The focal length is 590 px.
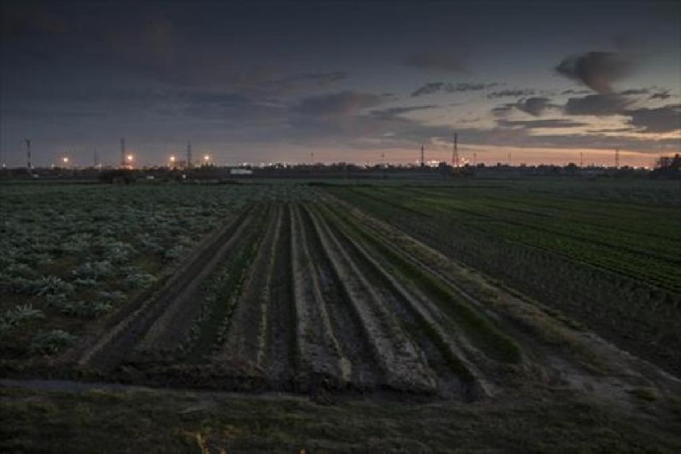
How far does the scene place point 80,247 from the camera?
1037 inches

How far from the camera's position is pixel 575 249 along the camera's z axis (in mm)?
27750

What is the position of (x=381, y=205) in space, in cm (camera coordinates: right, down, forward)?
(426, -226, 6081)

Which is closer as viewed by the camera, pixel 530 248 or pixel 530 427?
pixel 530 427

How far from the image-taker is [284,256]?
24.8 metres

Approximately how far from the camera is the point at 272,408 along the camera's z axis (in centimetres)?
945

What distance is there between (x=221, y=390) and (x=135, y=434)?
7.30ft

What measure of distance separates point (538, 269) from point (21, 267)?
62.3 ft

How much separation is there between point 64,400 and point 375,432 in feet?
16.9

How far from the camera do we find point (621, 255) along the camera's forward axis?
25.8 meters

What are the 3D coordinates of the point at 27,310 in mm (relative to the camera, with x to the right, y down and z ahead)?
(-7799, 2086, 14625)

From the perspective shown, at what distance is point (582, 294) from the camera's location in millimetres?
18375

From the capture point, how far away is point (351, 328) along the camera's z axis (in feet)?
46.8

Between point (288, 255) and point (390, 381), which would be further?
point (288, 255)

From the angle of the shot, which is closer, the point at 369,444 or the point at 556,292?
the point at 369,444

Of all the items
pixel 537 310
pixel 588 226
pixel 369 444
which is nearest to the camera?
pixel 369 444

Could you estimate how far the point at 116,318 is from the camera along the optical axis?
1501cm

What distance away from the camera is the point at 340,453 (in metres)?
7.93

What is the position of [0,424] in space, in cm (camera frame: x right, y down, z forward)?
(-500, 291, 864)

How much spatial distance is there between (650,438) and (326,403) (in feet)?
16.1

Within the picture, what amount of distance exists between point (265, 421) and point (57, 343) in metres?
6.16

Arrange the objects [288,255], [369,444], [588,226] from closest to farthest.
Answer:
[369,444] < [288,255] < [588,226]

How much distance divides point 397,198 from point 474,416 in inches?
2513
